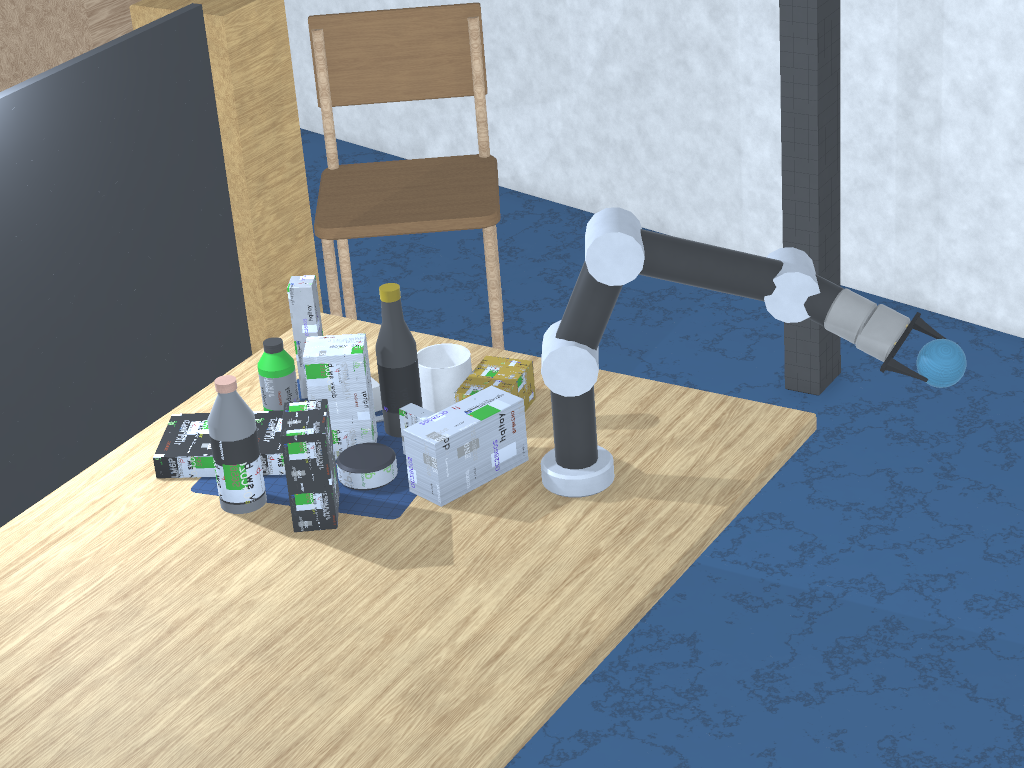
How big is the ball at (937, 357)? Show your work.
Actual size ≈ 6.3 cm
Opposite edges: (927, 344), (956, 381)
Apparent size = sqrt((956 - 927)^2 + (381 - 344)^2) = 47 px
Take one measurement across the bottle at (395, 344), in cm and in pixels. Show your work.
Actual size ≈ 18.8 cm
Opposite edges: (388, 283), (402, 406)
Apparent size = sqrt((402 - 388)^2 + (406 - 283)^2) = 124 px
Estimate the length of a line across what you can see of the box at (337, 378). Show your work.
Actual size ≈ 16.7 cm
Opposite edges: (333, 335), (346, 448)
Apparent size = sqrt((346 - 333)^2 + (448 - 335)^2) = 114 px
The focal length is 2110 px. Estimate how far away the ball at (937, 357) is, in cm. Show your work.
Distance = focal length * actual size / apparent size = 2110 * 6.3 / 47 = 282.8 cm
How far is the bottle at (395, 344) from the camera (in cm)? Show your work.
Distance = focal length * actual size / apparent size = 2110 * 18.8 / 124 = 319.9 cm
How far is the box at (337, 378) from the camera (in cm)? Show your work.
Distance = focal length * actual size / apparent size = 2110 * 16.7 / 114 = 309.1 cm
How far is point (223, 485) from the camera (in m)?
2.95
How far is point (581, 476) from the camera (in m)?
2.92
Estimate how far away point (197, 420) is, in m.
3.15
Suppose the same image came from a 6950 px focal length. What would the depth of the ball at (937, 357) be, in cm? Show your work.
Distance = focal length * actual size / apparent size = 6950 * 6.3 / 47 = 931.6 cm
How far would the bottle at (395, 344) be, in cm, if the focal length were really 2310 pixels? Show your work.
Distance = focal length * actual size / apparent size = 2310 * 18.8 / 124 = 350.2 cm
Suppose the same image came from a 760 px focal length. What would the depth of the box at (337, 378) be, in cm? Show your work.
Distance = focal length * actual size / apparent size = 760 * 16.7 / 114 = 111.3 cm
